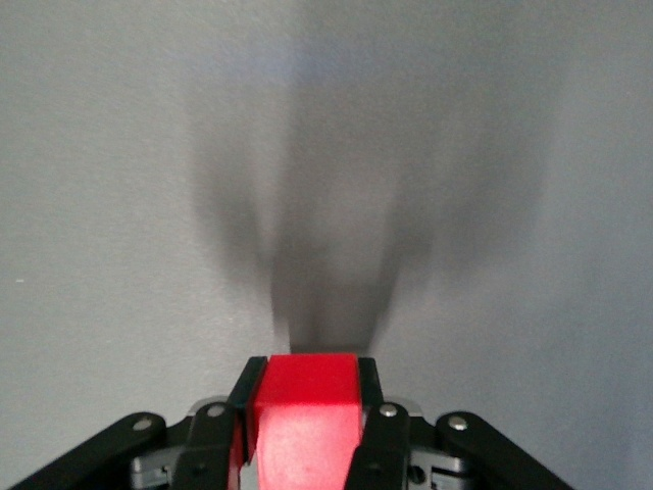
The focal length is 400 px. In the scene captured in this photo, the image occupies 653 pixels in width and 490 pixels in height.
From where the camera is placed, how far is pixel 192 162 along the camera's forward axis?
15.3 cm

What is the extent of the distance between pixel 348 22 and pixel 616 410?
22.0 cm

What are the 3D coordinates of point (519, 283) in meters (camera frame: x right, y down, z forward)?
(0.085, 0.016, 0.175)

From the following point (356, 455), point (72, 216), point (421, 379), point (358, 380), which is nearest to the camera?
point (356, 455)

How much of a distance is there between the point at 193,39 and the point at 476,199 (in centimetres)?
12.4

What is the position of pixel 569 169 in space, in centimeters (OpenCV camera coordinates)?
(9.9, -3.1, 16.1)

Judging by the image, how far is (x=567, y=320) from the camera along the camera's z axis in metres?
0.18

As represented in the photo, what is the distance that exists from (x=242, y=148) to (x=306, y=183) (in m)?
0.03

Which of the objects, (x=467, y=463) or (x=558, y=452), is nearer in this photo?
(x=467, y=463)

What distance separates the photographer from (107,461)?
9.5 cm

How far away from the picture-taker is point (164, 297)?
0.549ft

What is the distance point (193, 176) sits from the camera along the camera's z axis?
0.15 meters

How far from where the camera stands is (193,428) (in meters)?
0.11

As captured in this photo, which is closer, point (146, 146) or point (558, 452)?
point (146, 146)

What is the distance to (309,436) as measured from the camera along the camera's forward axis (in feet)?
0.40

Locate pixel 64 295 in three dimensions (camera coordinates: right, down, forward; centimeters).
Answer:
(-11.1, 2.1, 16.5)

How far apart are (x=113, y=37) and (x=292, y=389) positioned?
0.14 metres

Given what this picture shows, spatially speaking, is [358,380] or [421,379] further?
[421,379]

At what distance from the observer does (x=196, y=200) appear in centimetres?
15.7

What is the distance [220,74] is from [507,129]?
4.40 inches

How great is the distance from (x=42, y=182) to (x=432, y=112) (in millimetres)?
153

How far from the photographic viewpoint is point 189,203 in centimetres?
15.7

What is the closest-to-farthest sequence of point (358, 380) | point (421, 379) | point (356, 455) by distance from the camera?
point (356, 455), point (358, 380), point (421, 379)
